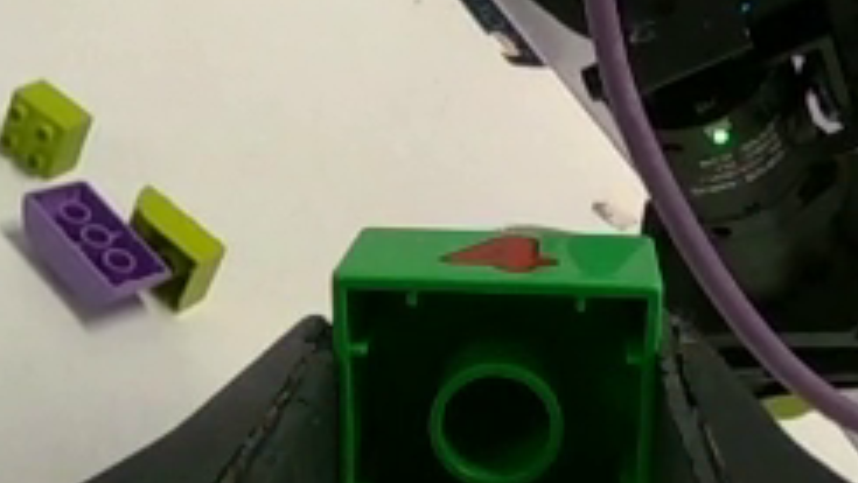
the purple lego at (85, 243) est. width (centimeters)	3.8
the square green lego at (173, 232) depth (centimeters)	59.3
the purple lego at (85, 243) z-depth (centimeters)	57.5
